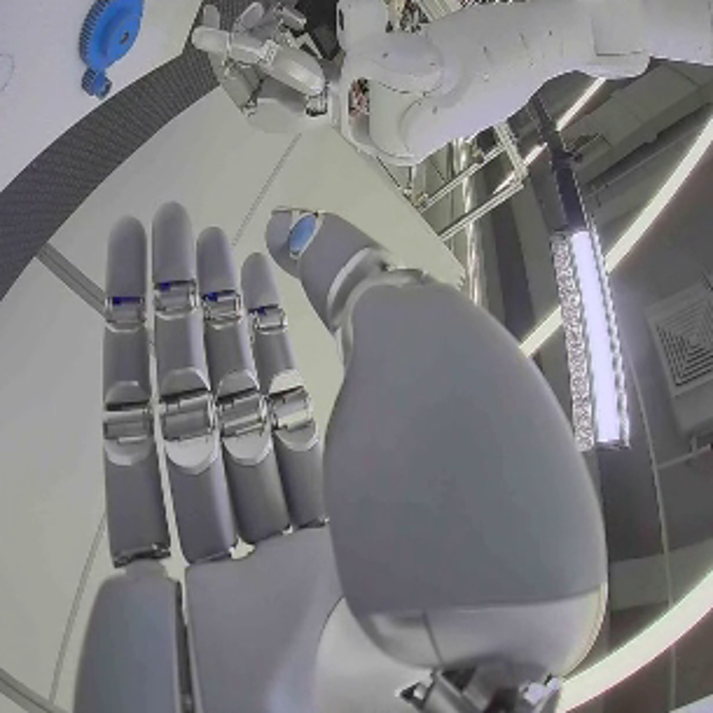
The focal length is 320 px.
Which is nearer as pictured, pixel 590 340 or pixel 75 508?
pixel 590 340

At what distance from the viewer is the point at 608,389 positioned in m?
0.47

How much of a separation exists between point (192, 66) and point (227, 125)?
31.00 inches

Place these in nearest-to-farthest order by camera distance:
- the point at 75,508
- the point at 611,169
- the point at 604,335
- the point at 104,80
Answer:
the point at 104,80 → the point at 604,335 → the point at 75,508 → the point at 611,169

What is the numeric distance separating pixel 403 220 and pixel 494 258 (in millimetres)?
1379

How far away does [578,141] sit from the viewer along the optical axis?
7.136 ft

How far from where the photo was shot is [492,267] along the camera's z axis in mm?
2245

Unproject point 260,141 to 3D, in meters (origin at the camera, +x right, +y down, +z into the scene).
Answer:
(-0.361, -0.650, 1.049)

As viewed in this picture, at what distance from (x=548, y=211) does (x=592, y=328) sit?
2.00 m

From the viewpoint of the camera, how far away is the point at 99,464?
91.7cm

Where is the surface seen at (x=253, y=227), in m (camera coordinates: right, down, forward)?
(-0.372, -0.371, 1.066)

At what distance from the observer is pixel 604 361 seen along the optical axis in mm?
480

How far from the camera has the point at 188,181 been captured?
0.97m

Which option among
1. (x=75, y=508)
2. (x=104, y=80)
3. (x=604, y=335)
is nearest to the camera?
(x=104, y=80)

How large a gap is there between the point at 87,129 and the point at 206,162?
89.5cm

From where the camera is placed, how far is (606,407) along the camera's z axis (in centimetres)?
46.7

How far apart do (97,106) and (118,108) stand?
0.183 ft

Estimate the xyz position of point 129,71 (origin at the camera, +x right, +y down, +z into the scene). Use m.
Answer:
(-0.229, -0.230, 0.216)

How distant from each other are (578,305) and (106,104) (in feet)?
2.51

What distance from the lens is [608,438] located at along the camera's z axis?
45.6cm

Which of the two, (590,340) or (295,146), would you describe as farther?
(295,146)

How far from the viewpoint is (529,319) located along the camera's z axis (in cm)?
191.1

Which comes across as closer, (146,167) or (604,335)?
(604,335)
